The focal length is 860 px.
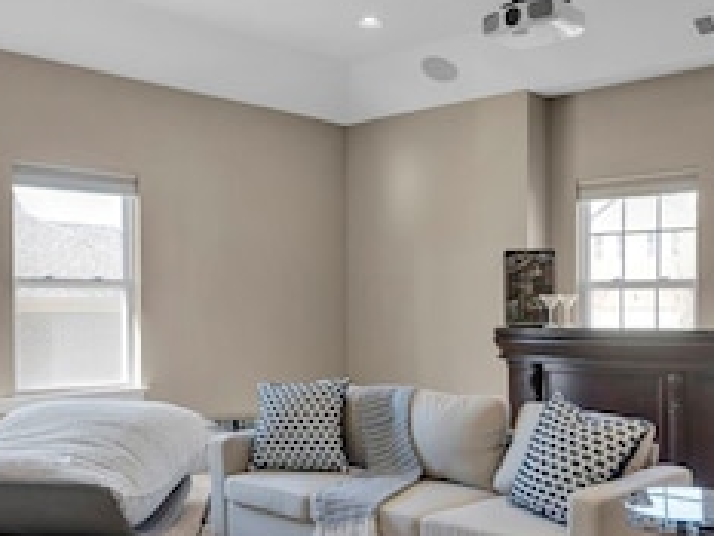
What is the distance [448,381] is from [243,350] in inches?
65.8

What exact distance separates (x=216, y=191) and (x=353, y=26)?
65.0 inches

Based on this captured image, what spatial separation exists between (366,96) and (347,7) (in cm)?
148

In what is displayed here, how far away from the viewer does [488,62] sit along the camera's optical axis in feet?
21.2

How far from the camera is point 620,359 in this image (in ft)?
16.0

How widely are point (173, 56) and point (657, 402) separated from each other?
403 cm

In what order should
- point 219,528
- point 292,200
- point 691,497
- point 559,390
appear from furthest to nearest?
point 292,200
point 559,390
point 219,528
point 691,497

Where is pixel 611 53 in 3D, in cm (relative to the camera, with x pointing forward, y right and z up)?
(593, 175, 146)

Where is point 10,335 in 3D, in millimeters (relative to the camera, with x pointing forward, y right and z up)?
(5602, -2240, -441)

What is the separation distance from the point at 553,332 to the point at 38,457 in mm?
2928

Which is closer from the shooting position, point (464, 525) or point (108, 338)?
point (464, 525)

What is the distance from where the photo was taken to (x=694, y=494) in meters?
2.89

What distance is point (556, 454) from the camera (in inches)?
132

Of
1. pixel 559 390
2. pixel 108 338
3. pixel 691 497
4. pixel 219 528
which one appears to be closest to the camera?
pixel 691 497

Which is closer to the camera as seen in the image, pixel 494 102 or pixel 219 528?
pixel 219 528

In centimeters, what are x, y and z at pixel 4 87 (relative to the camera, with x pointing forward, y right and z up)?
(562, -227, 116)

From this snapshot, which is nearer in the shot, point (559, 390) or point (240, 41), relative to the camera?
point (559, 390)

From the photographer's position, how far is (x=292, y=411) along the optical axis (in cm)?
432

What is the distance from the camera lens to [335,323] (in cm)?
764

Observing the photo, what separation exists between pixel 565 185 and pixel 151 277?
10.5ft

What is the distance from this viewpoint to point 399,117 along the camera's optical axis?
289 inches

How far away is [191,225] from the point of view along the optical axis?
6.61 m

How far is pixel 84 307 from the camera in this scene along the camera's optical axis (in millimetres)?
6064
